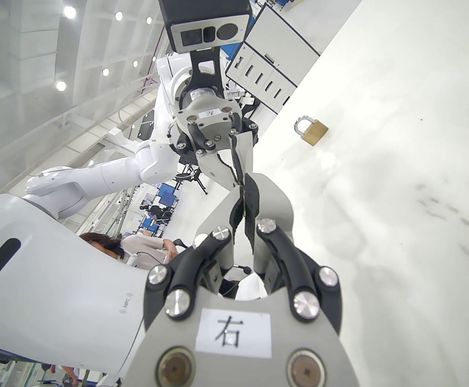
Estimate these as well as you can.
**depth of the round silver disc at pixel x=305, y=301**
I'd say 57 millimeters.

**Please, the length of the white label at pixel x=225, y=332?**
Best guess, 22 millimeters.

**How far back from the lens is the brass padlock at pixel x=315, y=132?**
I'd say 340 millimeters.

